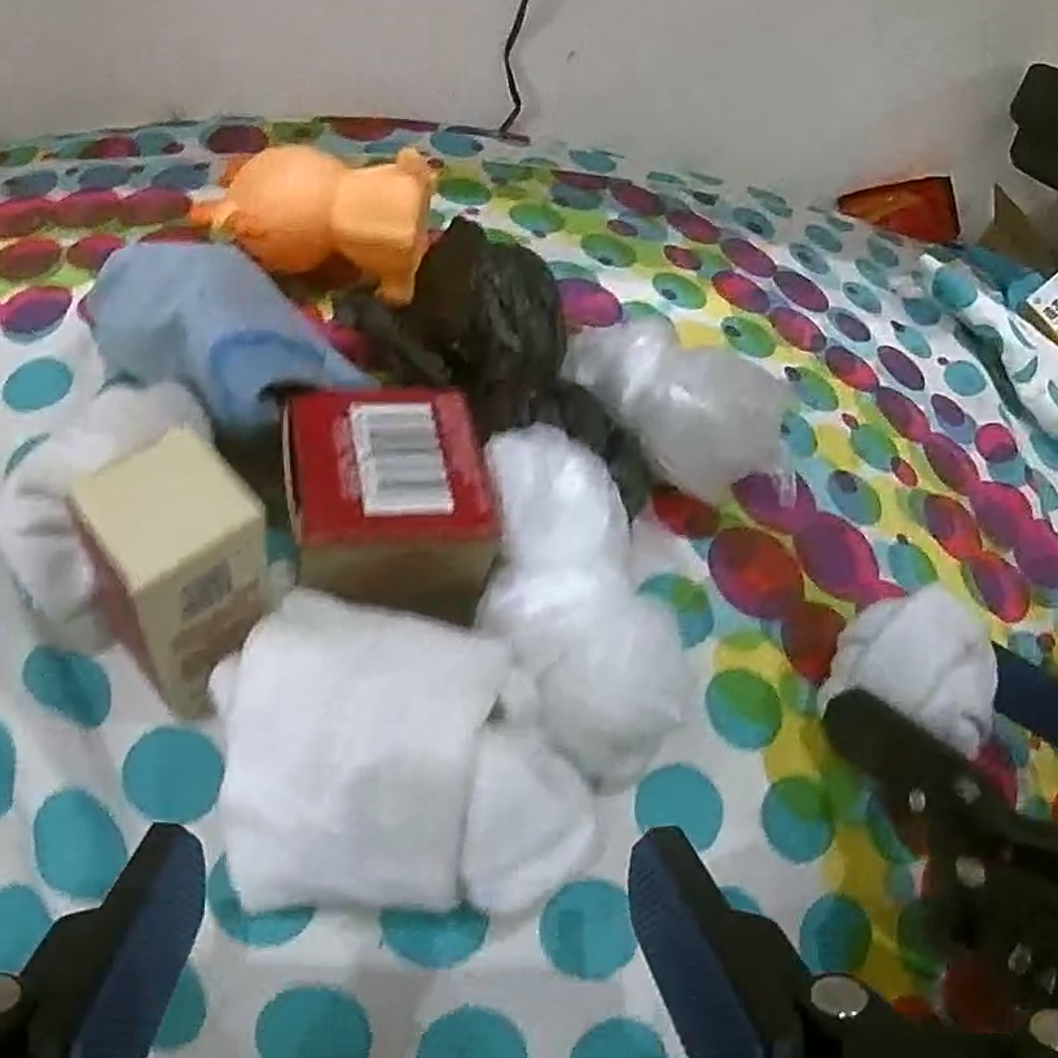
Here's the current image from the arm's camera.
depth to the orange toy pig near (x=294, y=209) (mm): 235
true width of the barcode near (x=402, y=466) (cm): 1.9
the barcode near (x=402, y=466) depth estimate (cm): 17.2
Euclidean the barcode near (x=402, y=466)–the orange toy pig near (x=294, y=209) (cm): 12.5
